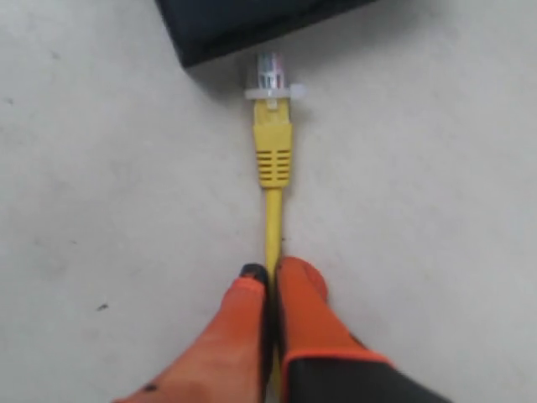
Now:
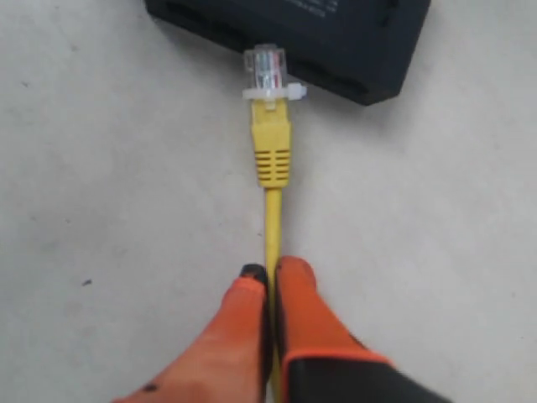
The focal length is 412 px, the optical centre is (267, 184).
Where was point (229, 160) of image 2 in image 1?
[239, 162]
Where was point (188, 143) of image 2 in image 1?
[192, 147]
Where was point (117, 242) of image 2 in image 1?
[125, 263]
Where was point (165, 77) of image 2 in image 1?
[160, 77]
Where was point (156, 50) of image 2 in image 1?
[147, 48]
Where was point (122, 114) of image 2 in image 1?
[116, 123]
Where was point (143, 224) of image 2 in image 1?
[151, 242]
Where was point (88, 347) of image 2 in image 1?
[106, 380]
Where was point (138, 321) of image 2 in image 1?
[156, 348]
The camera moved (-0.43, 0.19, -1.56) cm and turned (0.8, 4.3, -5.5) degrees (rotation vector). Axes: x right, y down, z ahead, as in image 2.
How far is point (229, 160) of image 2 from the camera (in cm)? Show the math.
Same point in image 1: (239, 162)
Lens distortion: small
Without the rotation = (239, 162) rotated by (-0.8, -4.3, 5.5) degrees = (210, 164)
Parallax in x = 210 - 229 = -19 px
Pixels from centre = 210 - 267 = -57 px
Depth = (focal length × move right - pixels from centre × move ahead) / parallax = (412 × (-0.43) - (-57) × (-1.56)) / (-19) = (-177.16 - 88.92) / (-19) = -266.08 / (-19) = 14.0 cm
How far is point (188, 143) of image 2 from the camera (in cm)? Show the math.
Same point in image 1: (192, 147)
Lens distortion: small
Without the rotation = (192, 147) rotated by (-0.8, -4.3, 5.5) degrees = (163, 144)
Parallax in x = 163 - 188 = -25 px
Pixels from centre = 163 - 267 = -104 px
Depth = (focal length × move right - pixels from centre × move ahead) / parallax = (412 × (-0.43) - (-104) × (-1.56)) / (-25) = (-177.16 - 162.24) / (-25) = -339.4 / (-25) = 13.6 cm
